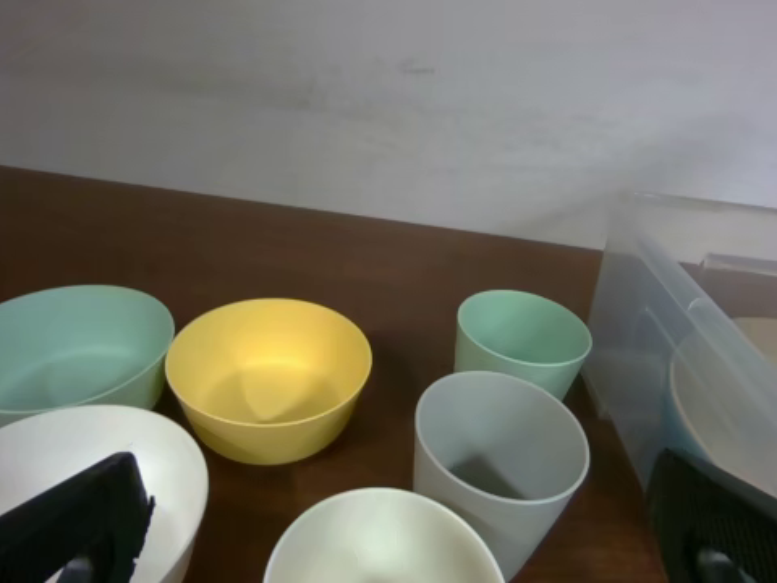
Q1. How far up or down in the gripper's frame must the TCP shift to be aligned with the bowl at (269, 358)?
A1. Down 13.2 cm

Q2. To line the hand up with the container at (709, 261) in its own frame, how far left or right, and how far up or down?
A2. Right 22.8 cm and down 7.8 cm

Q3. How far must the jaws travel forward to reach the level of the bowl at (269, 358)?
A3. 24.0 cm

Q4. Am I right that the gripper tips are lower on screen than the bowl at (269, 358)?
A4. Yes

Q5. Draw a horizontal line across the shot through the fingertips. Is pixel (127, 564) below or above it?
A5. Below

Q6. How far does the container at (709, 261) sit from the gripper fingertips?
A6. 37.6 cm

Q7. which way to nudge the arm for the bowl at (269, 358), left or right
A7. Left

